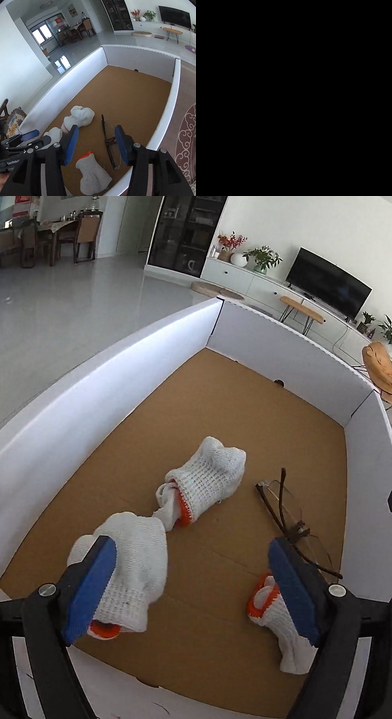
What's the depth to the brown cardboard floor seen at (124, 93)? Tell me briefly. Its depth is about 27.5 cm.
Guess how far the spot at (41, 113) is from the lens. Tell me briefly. It's about 28.1 cm away.
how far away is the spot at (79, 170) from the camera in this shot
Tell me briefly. That's 17.6 cm.
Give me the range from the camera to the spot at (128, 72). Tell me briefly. Around 32.7 cm.
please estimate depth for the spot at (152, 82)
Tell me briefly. The spot at (152, 82) sits about 26.3 cm away.
